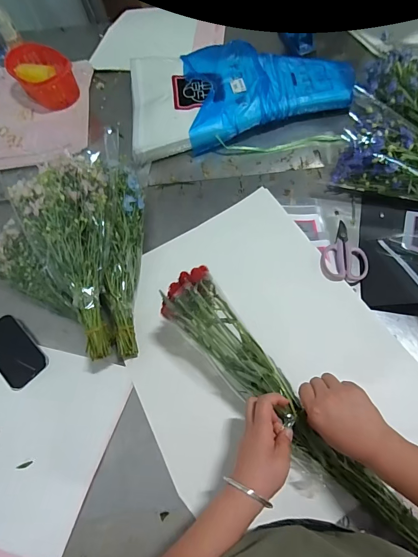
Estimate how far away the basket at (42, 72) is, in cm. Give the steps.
Opposite edges: (15, 45), (74, 104)
Real span ≈ 24.0 cm
Span in pixels = √((74 − 15)² + (104 − 45)²) = 83 px
Focal length ≈ 330 px
Depth = focal length × real span / span in pixels = 330 × 24.0 / 83 = 95.4 cm
